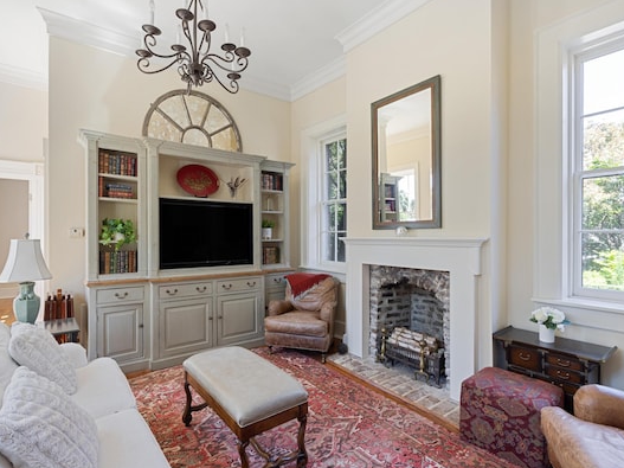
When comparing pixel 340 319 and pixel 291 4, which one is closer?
pixel 291 4

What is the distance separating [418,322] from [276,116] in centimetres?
333

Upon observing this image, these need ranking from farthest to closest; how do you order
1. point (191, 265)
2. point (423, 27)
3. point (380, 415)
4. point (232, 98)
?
1. point (232, 98)
2. point (191, 265)
3. point (423, 27)
4. point (380, 415)

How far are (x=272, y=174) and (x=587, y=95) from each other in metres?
3.15

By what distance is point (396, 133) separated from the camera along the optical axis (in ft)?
10.5

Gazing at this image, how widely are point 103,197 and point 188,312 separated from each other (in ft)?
4.73

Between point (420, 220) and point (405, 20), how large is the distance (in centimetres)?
184

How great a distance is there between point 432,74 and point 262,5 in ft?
5.45

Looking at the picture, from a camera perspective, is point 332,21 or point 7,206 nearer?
point 332,21

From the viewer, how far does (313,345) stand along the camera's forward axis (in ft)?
11.2

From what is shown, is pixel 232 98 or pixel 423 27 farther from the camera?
pixel 232 98

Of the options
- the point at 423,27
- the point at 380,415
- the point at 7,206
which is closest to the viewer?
the point at 380,415

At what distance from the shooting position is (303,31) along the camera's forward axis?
347 cm

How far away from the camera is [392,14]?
124 inches

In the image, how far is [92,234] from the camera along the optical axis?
3017 millimetres

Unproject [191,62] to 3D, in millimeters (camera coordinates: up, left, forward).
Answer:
(1165, 826, 2216)

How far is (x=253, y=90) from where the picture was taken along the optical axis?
449 cm

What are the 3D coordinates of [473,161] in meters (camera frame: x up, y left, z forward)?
(0.56, -1.24, 2.61)

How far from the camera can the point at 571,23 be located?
93.7 inches

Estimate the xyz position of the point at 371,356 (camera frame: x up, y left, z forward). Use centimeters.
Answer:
(-129, -62, 347)

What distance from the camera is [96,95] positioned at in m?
3.35

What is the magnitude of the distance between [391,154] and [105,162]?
9.17ft

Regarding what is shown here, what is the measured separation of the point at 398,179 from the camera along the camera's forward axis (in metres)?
3.18
